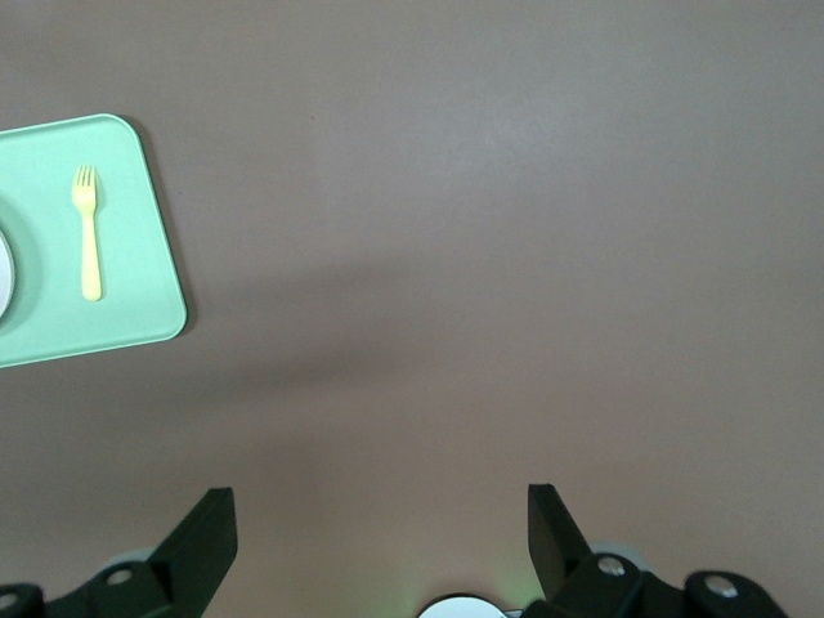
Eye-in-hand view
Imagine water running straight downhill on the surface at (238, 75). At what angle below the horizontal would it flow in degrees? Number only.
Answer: 0
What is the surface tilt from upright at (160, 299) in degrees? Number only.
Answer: 89
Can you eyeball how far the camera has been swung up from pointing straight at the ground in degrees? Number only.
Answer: 13
